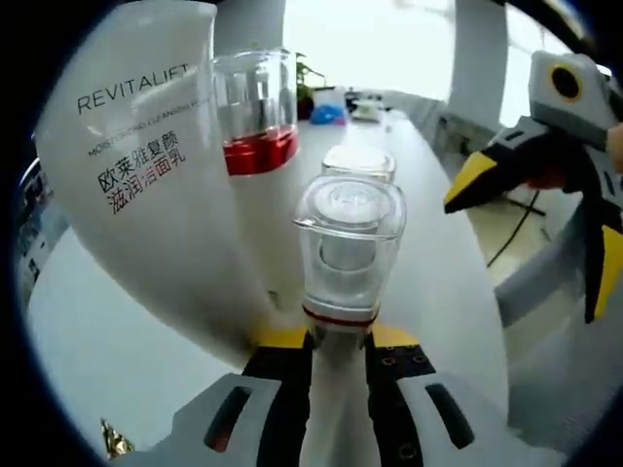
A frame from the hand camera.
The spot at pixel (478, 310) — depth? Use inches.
It's roughly 5.9in from the lens.
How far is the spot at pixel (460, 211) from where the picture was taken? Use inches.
Estimated at 10.7in.
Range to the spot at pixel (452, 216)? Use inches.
10.3in, roughly.
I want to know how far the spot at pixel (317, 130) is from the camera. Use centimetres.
Approximately 60.4cm.
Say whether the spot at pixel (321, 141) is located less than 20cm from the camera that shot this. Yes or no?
no
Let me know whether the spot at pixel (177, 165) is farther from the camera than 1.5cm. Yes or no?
yes
